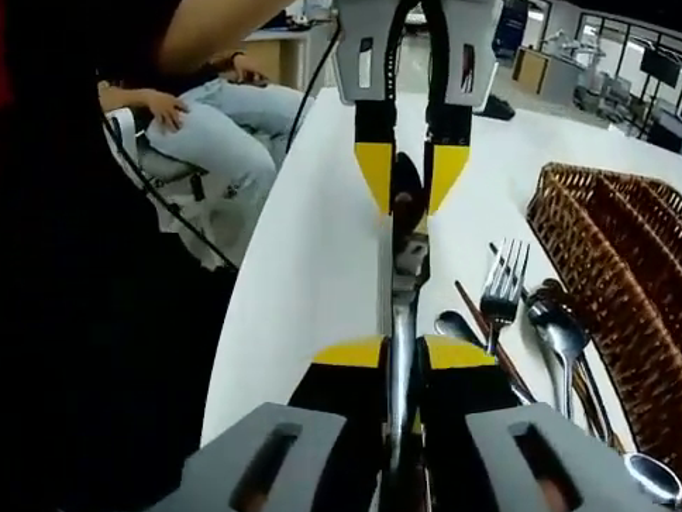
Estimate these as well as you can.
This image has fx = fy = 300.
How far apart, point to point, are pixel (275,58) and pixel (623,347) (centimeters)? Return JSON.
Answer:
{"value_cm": 197.5}
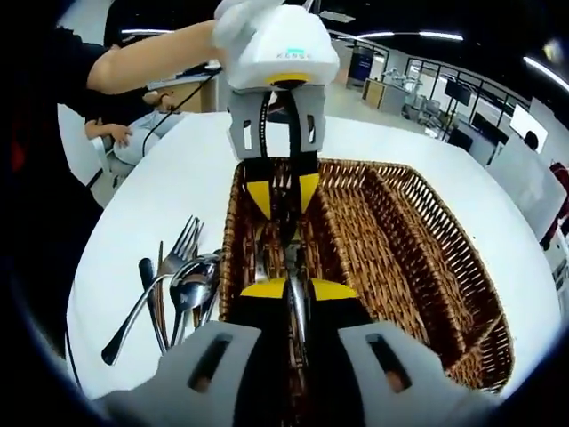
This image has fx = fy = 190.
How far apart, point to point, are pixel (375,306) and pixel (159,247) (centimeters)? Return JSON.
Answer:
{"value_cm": 22.6}
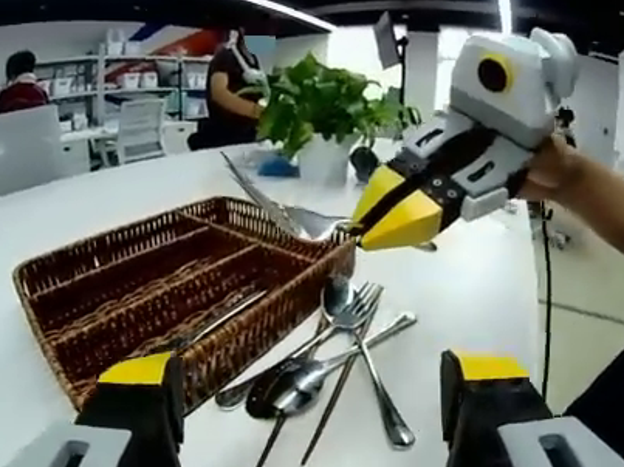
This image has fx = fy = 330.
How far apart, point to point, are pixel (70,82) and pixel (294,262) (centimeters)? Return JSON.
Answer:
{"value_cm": 421.2}
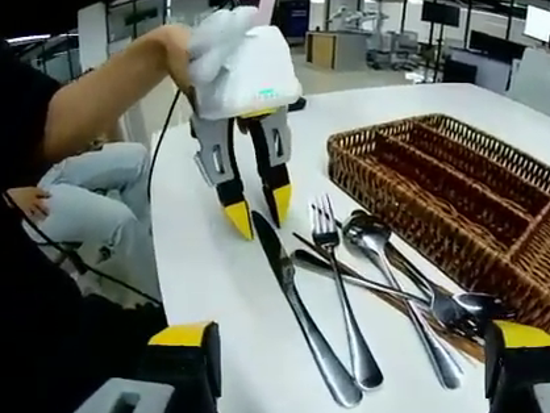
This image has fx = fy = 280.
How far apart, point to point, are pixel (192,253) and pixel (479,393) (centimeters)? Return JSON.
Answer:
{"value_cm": 28.0}
